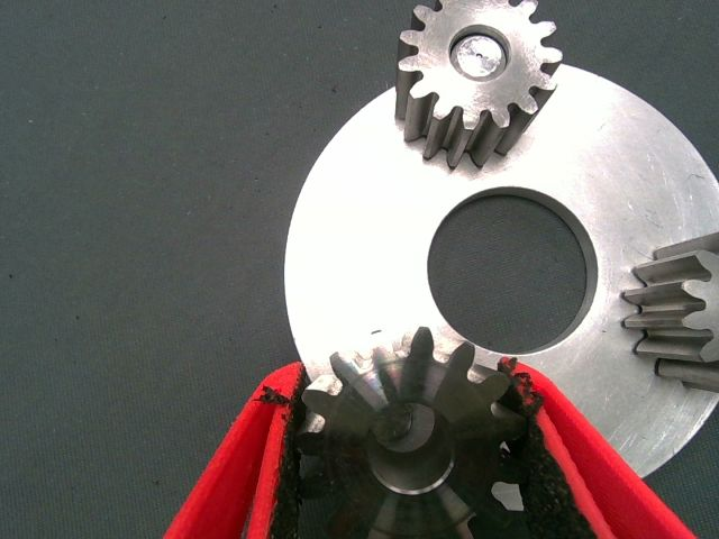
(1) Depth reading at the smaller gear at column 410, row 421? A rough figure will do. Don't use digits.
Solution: Eight centimetres.
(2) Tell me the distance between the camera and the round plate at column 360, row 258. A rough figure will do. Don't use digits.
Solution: Thirteen centimetres.
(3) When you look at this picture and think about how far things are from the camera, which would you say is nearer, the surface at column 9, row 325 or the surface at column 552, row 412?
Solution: The surface at column 552, row 412.
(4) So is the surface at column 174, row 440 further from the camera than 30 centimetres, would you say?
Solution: No.
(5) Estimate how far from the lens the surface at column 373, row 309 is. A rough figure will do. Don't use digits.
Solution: Thirteen centimetres.
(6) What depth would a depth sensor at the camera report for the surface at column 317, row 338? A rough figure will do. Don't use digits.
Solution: Thirteen centimetres.
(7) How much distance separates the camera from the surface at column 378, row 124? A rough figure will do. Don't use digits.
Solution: Fourteen centimetres.
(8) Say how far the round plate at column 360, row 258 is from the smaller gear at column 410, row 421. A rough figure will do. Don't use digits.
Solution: Six centimetres.
